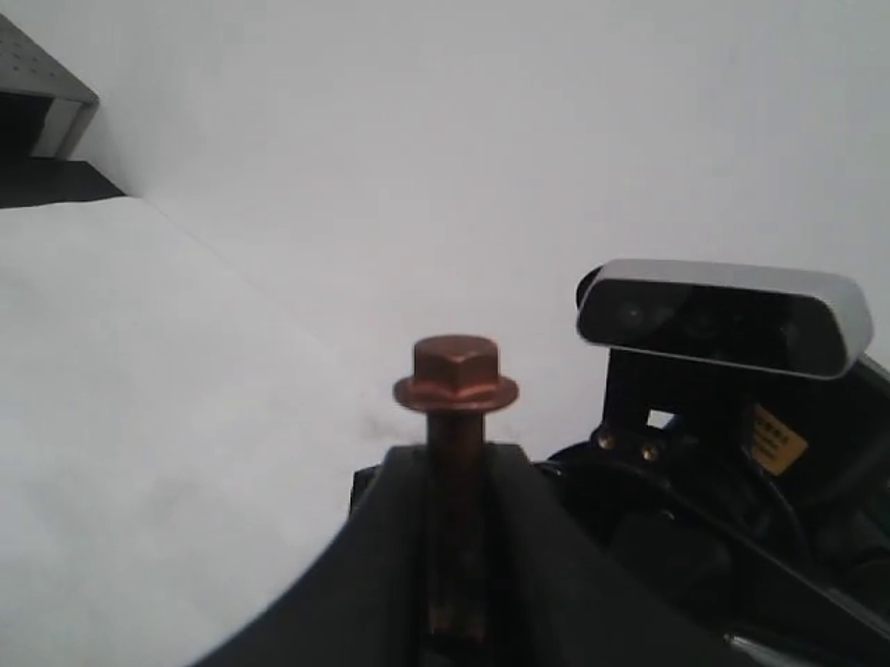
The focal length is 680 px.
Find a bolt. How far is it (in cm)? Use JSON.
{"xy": [455, 385], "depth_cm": 10.4}
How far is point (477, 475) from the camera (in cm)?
10.6
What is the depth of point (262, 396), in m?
0.595
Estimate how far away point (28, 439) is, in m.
0.416
